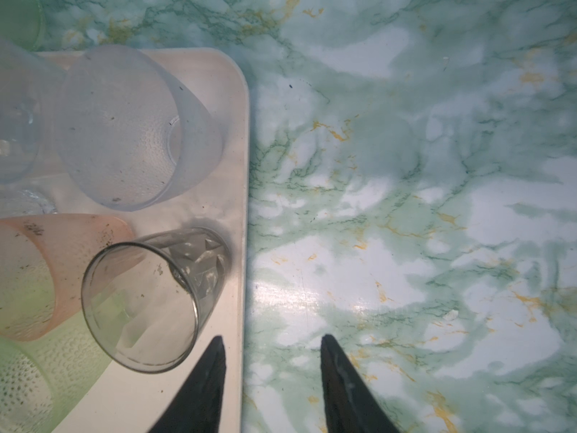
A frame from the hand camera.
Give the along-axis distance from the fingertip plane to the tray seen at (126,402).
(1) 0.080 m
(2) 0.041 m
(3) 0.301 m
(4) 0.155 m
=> 1
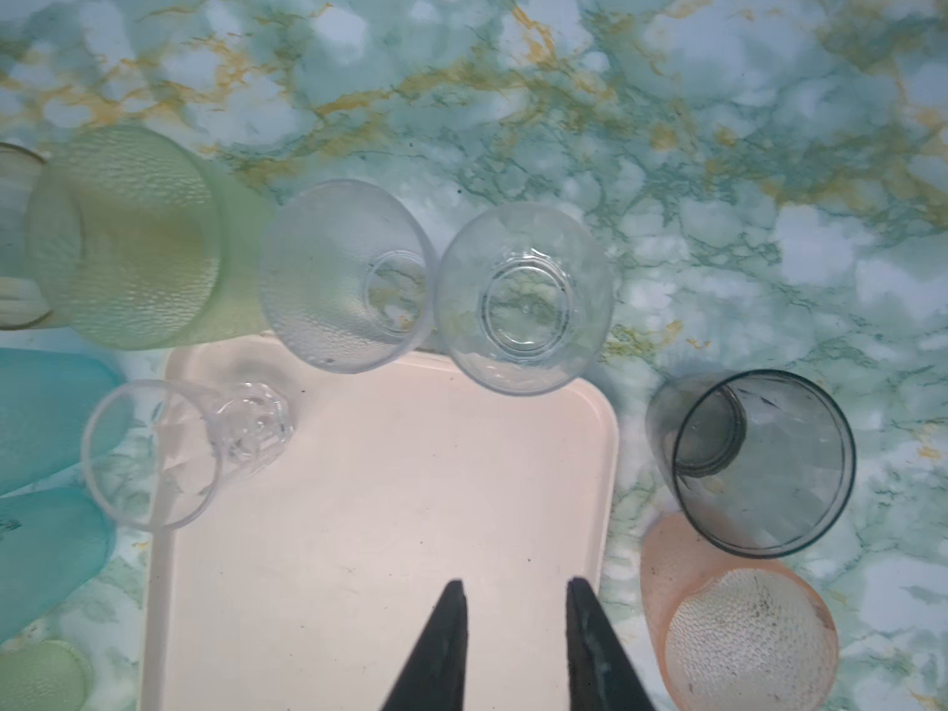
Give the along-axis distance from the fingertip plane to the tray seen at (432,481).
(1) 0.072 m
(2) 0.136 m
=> 2
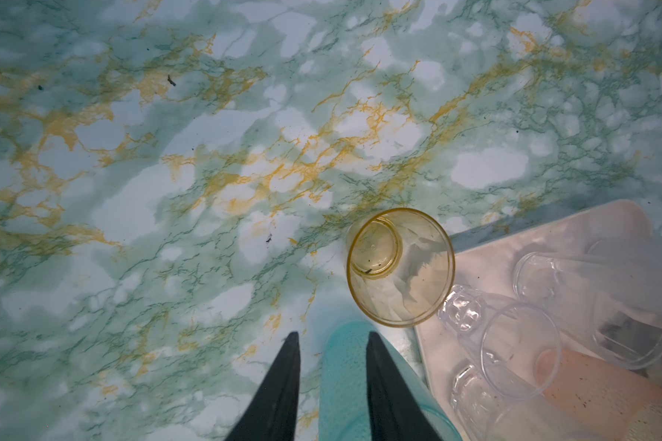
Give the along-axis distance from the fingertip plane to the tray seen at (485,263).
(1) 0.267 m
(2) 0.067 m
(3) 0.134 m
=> 3
